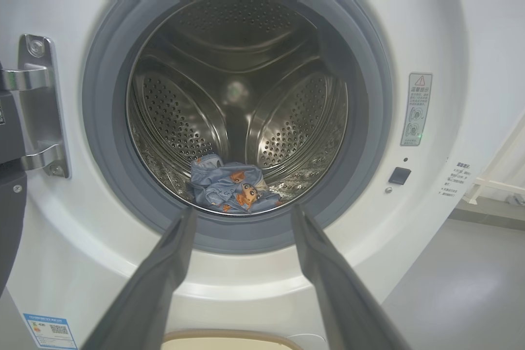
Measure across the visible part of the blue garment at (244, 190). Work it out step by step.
True size ~ 16.8 cm
Edge pixels: (191, 175), (279, 201)
Size in pixels = sqrt((279 - 191)**2 + (201 - 175)**2) = 92 px
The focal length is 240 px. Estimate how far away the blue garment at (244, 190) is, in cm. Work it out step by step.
Depth = focal length * true size / size in pixels = 240 * 16.8 / 92 = 43.8 cm
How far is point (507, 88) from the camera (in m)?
0.234
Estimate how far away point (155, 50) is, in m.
0.514
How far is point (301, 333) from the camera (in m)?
0.438
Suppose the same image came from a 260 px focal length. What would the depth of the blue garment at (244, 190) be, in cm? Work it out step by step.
Depth = focal length * true size / size in pixels = 260 * 16.8 / 92 = 47.5 cm
